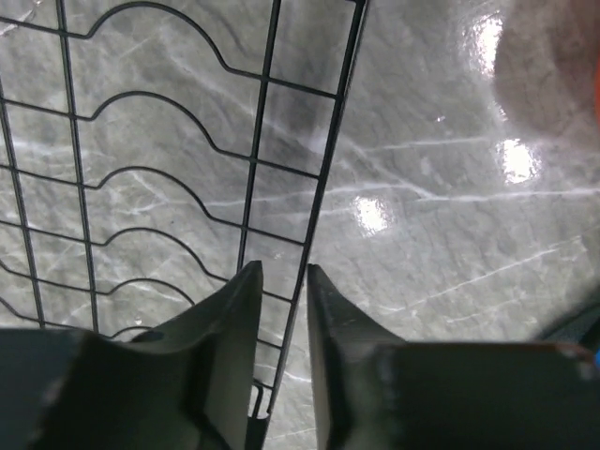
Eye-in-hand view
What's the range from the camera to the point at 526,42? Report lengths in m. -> 0.153 m.
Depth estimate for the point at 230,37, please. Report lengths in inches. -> Around 6.7 in.
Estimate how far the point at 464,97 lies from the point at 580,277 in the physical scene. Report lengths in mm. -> roughly 119 mm
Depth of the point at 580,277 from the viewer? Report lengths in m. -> Close to 0.196 m.
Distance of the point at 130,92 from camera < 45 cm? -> yes
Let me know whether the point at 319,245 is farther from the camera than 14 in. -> no
